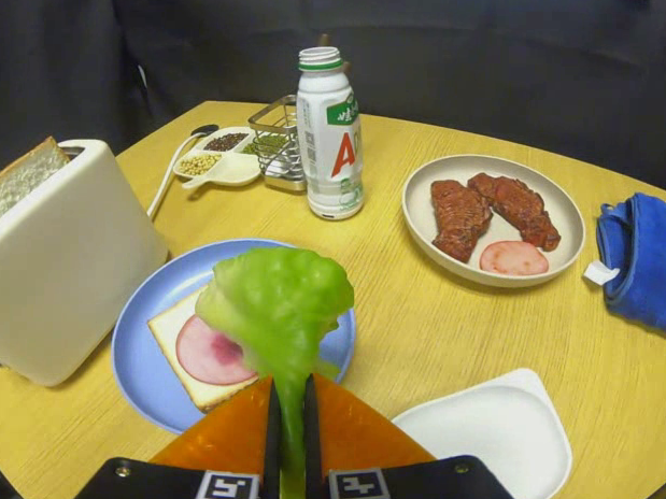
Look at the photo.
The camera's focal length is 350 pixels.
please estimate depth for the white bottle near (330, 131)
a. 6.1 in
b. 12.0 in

b.

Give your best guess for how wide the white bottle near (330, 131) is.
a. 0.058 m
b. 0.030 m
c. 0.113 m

a.

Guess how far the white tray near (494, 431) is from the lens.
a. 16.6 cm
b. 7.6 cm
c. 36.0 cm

a.

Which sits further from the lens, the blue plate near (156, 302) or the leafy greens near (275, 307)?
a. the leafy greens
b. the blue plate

b.

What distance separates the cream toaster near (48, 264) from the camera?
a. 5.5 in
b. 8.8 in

b.

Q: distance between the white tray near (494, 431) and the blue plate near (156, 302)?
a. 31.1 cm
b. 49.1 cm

a.

